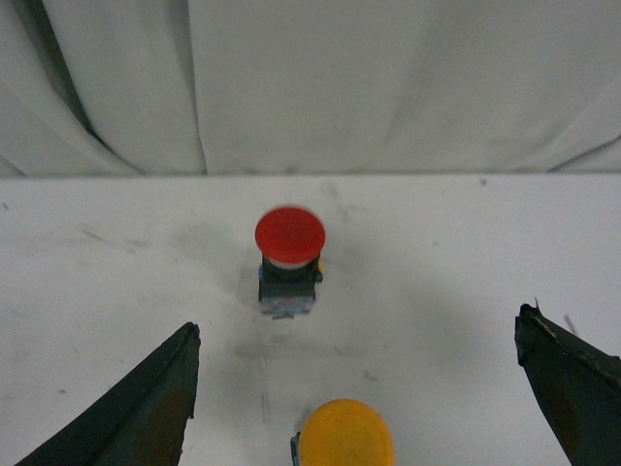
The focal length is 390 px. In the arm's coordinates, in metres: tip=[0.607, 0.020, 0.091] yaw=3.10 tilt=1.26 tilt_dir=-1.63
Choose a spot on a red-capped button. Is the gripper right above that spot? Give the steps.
Red-capped button: pixel (289, 233)
Going straight down, the gripper lands at: (317, 416)
Error right in the picture ≈ -0.016 m
Error up in the picture ≈ 0.089 m
Picture right, in the arm's axes = (cos(yaw), sin(yaw)) = (cos(3.10), sin(3.10)) = (-0.999, 0.042)
Picture up, in the arm's axes = (-sin(yaw), cos(yaw)) = (-0.042, -0.999)
Move = error right * picture right + error up * picture up = -0.016 * (-0.999, 0.042) + 0.089 * (-0.042, -0.999) = (0.012, -0.090) m
Target = tip + move = (0.607, 0.020) + (0.012, -0.090) = (0.619, -0.070) m
Distance to move = sqrt(0.012^2 + (-0.090)^2) = 0.091 m
Lined up (within 0.02 m)? 0.091 >= 0.02, so no
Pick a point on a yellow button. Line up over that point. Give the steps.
Yellow button: pixel (343, 434)
Going straight down, the gripper lands at: (317, 416)
Error right in the picture ≈ 0.010 m
Error up in the picture ≈ -0.007 m
Picture right, in the arm's axes = (cos(yaw), sin(yaw)) = (cos(3.10), sin(3.10)) = (-0.999, 0.042)
Picture up, in the arm's axes = (-sin(yaw), cos(yaw)) = (-0.042, -0.999)
Move = error right * picture right + error up * picture up = 0.010 * (-0.999, 0.042) + (-0.007) * (-0.042, -0.999) = (-0.010, 0.007) m
Target = tip + move = (0.607, 0.020) + (-0.010, 0.007) = (0.597, 0.027) m
Distance to move = sqrt((-0.010)^2 + 0.007^2) = 0.012 m
Lined up already (within 0.02 m)? 0.012 < 0.02, so yes
